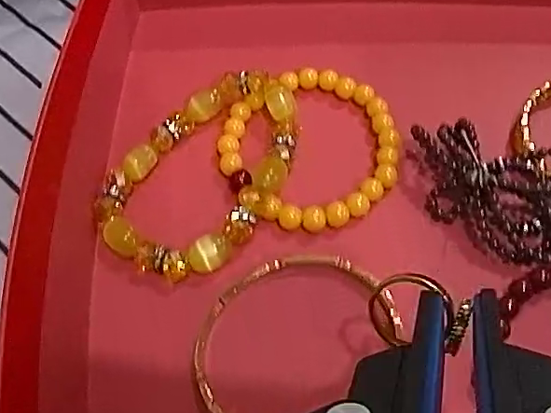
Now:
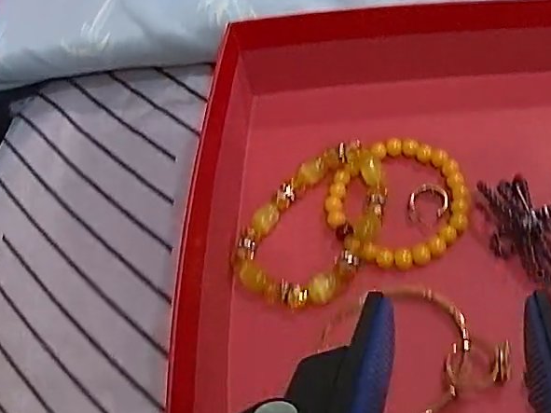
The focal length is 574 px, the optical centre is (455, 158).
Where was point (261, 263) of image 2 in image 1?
[132, 218]
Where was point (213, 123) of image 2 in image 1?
[80, 37]
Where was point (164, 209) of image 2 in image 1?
[22, 147]
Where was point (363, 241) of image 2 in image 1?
[263, 195]
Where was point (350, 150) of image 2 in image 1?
[253, 78]
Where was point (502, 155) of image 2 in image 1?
[441, 98]
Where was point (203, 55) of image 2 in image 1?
out of view
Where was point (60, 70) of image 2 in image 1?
out of view
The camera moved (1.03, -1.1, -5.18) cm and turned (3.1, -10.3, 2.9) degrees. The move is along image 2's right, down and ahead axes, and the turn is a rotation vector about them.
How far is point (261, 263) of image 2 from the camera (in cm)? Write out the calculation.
Same point in image 1: (132, 218)
Lens distortion: too large to triangulate
Estimated depth ≈ 22.5 cm
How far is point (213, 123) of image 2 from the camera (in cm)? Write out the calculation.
Same point in image 1: (80, 37)
Lens distortion: too large to triangulate
Estimated depth ≈ 21.7 cm
